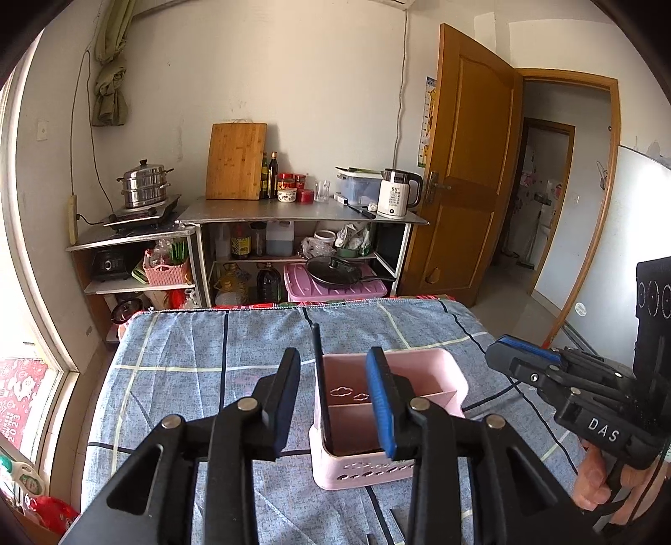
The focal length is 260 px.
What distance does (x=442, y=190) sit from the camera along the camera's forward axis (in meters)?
1.30

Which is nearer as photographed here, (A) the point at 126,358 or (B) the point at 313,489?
(B) the point at 313,489

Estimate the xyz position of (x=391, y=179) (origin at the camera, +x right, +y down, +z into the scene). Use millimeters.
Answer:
(283, -520, 1131)

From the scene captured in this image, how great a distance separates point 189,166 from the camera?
118.0 cm

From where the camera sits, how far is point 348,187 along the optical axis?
52.66 inches

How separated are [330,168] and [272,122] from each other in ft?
1.46

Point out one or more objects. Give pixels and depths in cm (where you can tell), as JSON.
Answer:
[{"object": "white kettle", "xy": [396, 194], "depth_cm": 114.4}, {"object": "cutting board", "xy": [236, 162], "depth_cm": 120.6}, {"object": "tabletop", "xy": [176, 361], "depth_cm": 36.3}, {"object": "pink utensil caddy", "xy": [420, 377], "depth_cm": 27.2}, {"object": "steamer pot", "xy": [145, 185], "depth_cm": 88.8}, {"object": "black chopstick", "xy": [321, 377]}]

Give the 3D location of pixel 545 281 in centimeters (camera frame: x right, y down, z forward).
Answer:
(235.1, -7.2, 211.2)

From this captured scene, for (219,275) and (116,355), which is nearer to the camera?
(116,355)

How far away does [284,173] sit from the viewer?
1332mm

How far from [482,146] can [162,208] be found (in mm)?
1763

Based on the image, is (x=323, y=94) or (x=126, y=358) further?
(x=323, y=94)

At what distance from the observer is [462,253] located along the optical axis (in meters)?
1.59

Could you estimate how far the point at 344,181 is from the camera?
134.4 centimetres

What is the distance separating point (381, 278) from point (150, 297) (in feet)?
4.41

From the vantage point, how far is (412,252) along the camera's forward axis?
1472mm

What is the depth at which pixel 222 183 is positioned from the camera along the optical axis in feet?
4.06

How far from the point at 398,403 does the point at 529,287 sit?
3212 millimetres
